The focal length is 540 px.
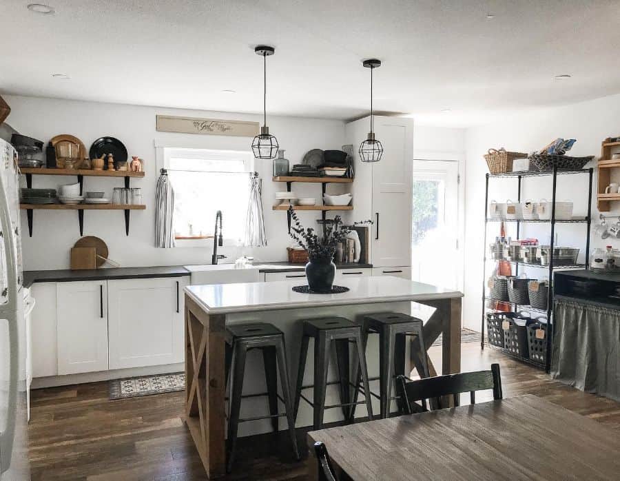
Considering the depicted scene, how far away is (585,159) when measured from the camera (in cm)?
471

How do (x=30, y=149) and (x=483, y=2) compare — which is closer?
(x=483, y=2)

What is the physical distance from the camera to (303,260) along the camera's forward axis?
546 cm

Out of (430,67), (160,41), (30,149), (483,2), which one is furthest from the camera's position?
(30,149)

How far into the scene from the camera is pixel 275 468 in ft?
9.72

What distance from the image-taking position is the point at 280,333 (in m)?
2.95

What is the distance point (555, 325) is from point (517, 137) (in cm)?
214

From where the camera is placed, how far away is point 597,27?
2.91 meters

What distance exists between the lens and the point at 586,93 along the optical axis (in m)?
4.55

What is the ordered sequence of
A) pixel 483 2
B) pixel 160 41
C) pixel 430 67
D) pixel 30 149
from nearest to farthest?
pixel 483 2 → pixel 160 41 → pixel 430 67 → pixel 30 149

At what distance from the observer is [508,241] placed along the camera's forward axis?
545 cm

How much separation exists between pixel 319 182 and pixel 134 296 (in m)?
2.16

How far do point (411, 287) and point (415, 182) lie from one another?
295cm

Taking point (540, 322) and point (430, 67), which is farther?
point (540, 322)

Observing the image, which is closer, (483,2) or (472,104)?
(483,2)

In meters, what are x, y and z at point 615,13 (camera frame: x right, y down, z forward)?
(1.53, -1.14, 2.70)

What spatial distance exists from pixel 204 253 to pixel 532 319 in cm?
321

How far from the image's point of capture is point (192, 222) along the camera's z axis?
5.39 metres

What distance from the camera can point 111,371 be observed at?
4.51 meters

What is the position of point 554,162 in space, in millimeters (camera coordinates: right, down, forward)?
(2121, -679, 4676)

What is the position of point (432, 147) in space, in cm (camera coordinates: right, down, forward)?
(143, -109, 632)

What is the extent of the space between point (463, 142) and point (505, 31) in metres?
3.55

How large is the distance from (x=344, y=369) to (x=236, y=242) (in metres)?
2.42
